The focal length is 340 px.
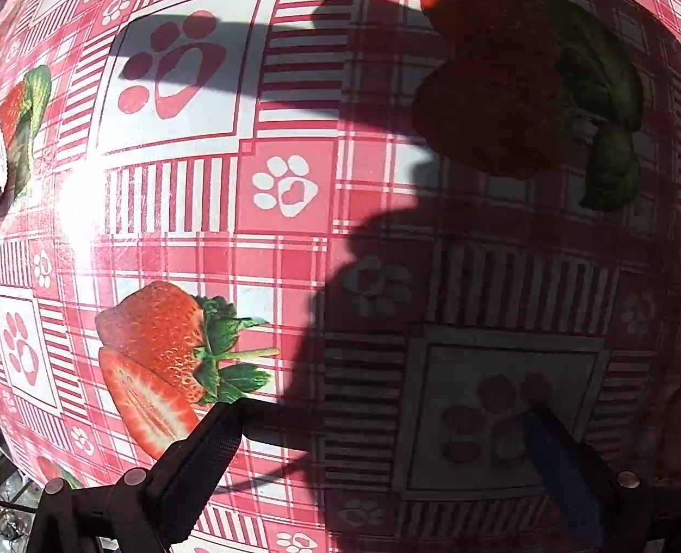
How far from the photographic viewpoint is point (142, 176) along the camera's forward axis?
3.63 inches

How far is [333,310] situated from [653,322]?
0.373ft

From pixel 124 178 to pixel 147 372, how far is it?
0.069 m

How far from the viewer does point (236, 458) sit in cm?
11.1

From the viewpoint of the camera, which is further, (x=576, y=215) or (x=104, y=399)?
(x=104, y=399)

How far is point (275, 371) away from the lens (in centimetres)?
10.1

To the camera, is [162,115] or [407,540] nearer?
[162,115]

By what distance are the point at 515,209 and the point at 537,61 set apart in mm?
46

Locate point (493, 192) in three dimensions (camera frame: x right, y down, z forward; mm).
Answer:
(40, -23, 82)

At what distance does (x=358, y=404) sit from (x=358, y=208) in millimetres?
59

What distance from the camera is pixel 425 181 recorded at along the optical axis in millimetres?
83

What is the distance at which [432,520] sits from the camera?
0.352 ft

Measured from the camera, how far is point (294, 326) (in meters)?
0.097

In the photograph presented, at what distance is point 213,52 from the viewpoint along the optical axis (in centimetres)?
8.1

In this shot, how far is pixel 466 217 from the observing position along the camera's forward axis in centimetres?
8.4

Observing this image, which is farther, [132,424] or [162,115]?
[132,424]

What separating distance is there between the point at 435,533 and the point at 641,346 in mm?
114

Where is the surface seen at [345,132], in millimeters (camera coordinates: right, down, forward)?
(1, -38, 83)

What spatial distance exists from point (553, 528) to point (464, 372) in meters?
0.109

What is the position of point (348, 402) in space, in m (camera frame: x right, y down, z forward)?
(0.002, 0.039, 0.100)

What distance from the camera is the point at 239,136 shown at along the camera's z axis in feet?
0.282
